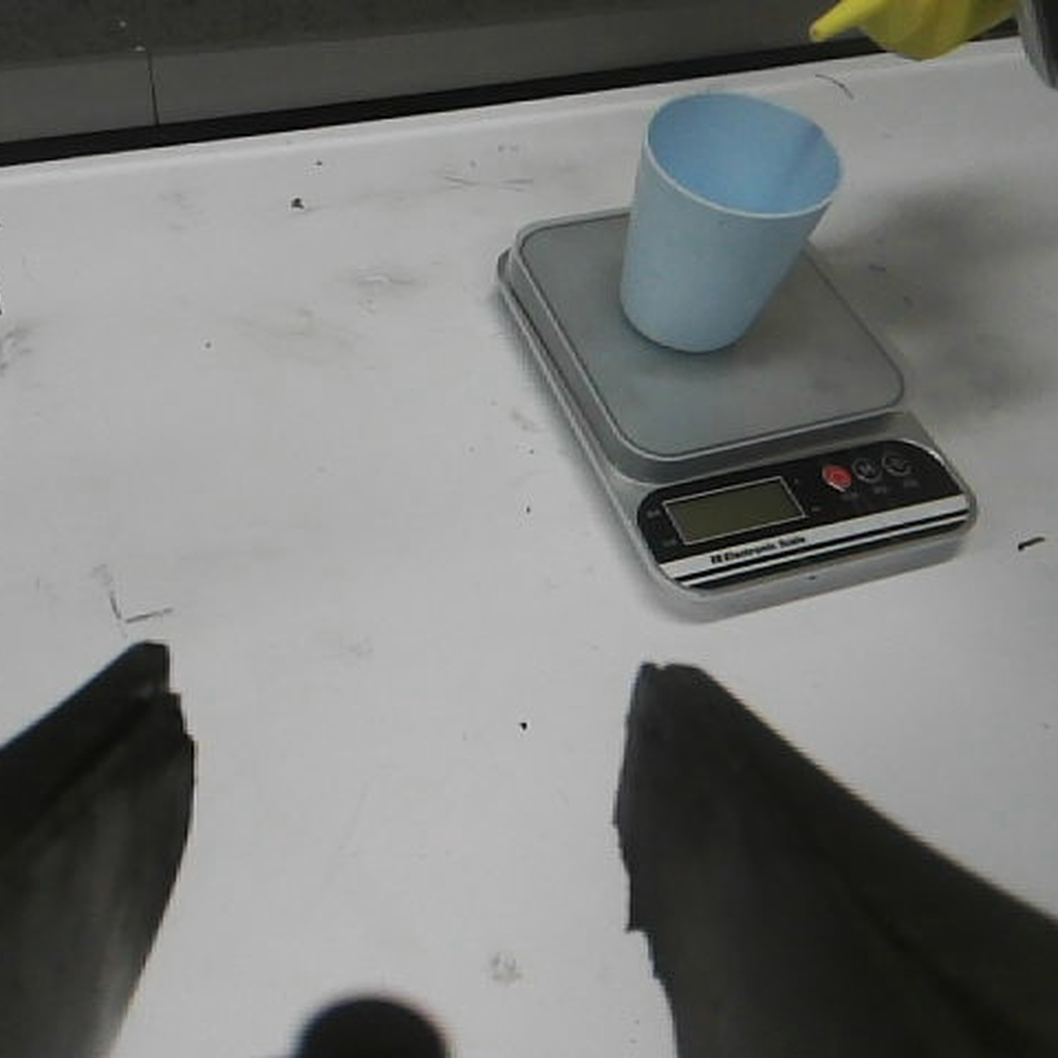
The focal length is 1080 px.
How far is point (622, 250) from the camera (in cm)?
49.4
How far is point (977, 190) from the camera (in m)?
0.61
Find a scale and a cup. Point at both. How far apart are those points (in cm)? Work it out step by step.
Scale: pixel (768, 468), depth: about 44.3 cm
Cup: pixel (739, 170), depth: about 44.4 cm
Gap in the image plane: about 12.2 cm
Depth gap = 44.4 - 44.3 = 0.1 cm
Straight-line distance = sqrt(gap in the image plane^2 + depth gap^2) = sqrt(12.2^2 + 0.1^2) = 12.2 cm
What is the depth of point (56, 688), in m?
0.38
